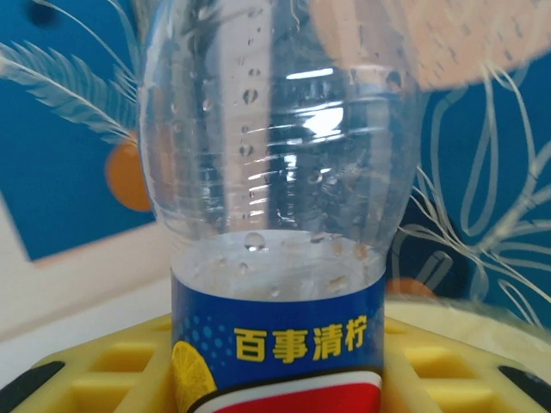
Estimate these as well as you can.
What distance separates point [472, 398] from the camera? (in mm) 58 millimetres
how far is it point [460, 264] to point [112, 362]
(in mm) 248 millimetres
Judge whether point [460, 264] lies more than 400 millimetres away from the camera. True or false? false
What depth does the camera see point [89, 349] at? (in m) 0.069 metres
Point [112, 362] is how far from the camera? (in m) 0.070 metres
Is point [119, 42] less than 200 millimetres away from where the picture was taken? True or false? false
